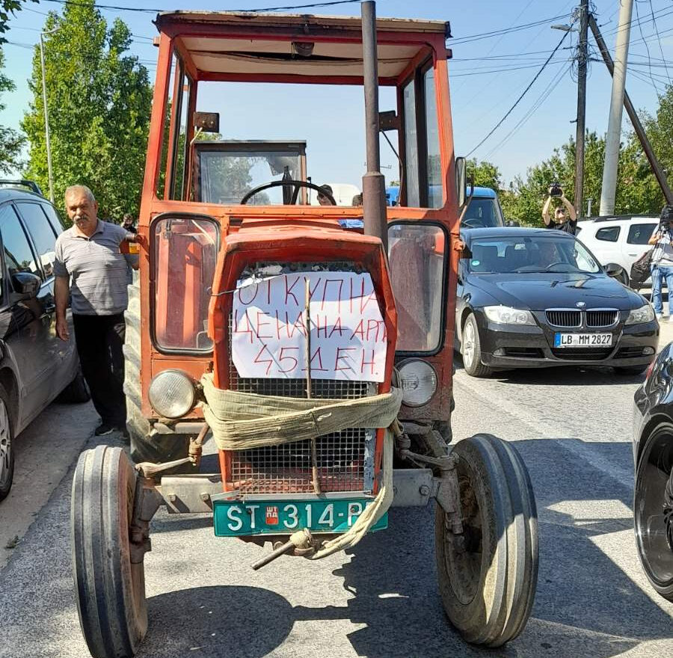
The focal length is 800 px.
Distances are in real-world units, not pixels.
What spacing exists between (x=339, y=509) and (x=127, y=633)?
921mm

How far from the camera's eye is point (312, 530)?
295cm

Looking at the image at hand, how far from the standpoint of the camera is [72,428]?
6.90 metres

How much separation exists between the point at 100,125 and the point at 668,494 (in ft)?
122

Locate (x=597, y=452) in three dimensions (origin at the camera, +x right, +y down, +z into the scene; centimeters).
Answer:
(198, 93, 603)

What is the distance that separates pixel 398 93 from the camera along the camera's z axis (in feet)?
16.3

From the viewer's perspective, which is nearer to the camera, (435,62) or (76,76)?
(435,62)

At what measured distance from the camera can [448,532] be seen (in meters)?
3.48

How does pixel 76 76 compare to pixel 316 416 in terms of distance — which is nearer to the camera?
pixel 316 416

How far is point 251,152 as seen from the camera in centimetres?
523

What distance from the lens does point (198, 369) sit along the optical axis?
388cm

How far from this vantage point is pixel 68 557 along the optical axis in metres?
4.19

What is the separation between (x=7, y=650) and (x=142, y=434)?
1220 mm

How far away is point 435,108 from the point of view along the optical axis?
425 centimetres

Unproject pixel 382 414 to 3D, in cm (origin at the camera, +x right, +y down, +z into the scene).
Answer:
(17, 32, 299)

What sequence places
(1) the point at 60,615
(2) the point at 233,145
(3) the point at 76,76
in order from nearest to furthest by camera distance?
1. (1) the point at 60,615
2. (2) the point at 233,145
3. (3) the point at 76,76

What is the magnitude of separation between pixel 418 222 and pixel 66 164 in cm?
3720

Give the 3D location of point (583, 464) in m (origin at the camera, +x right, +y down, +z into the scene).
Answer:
(1.77, 0.97, 5.71)

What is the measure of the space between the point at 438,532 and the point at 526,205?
3804cm

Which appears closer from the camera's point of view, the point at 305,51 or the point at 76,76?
the point at 305,51

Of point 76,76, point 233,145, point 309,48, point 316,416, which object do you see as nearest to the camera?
point 316,416

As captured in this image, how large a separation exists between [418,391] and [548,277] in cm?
615

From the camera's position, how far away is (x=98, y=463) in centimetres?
311
